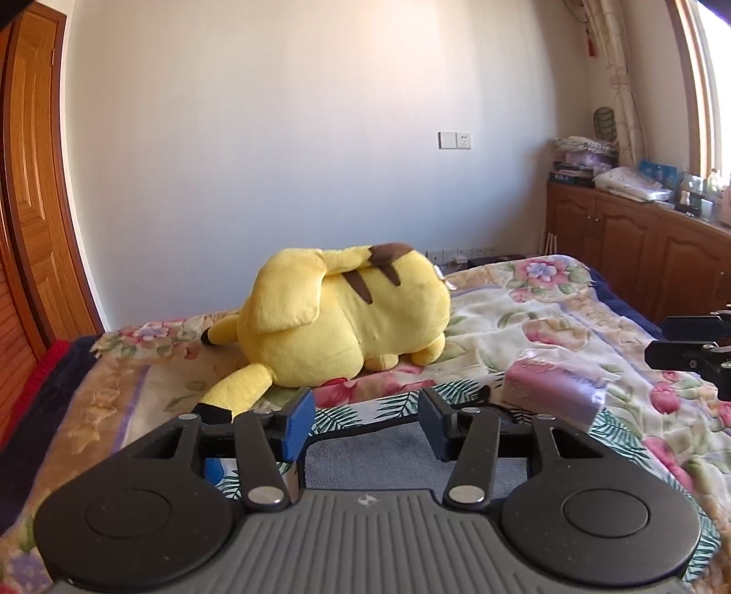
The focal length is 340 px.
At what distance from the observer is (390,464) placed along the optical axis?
0.38 metres

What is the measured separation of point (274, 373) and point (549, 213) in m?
1.73

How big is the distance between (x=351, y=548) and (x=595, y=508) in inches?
1.88

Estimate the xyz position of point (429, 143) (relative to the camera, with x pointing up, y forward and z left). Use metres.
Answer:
(0.801, 1.416, -0.279)

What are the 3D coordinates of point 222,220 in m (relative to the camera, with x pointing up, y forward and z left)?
(0.429, 1.378, 0.652)

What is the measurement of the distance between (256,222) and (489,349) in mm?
1181

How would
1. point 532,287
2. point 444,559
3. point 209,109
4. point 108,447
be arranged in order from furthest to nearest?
1. point 209,109
2. point 532,287
3. point 108,447
4. point 444,559

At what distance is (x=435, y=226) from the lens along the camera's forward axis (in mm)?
1600

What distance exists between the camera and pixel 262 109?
3.955ft

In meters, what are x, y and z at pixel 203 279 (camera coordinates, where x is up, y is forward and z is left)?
(0.177, 1.476, 0.782)

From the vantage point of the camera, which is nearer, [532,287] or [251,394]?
[251,394]

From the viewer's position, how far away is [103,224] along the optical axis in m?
1.22

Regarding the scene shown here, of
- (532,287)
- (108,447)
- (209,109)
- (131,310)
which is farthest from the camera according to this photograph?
(131,310)

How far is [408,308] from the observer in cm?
57.1

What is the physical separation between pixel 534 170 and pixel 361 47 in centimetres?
108.0

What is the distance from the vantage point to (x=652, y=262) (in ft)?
3.34

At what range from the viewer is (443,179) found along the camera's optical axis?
150.1cm

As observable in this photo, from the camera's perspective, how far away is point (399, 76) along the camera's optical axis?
125.1cm

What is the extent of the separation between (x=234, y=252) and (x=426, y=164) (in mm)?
977

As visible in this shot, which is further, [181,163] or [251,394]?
[181,163]

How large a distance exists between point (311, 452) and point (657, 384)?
2.064 ft

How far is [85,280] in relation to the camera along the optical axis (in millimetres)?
1240

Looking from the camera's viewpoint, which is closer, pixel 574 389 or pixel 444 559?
pixel 444 559
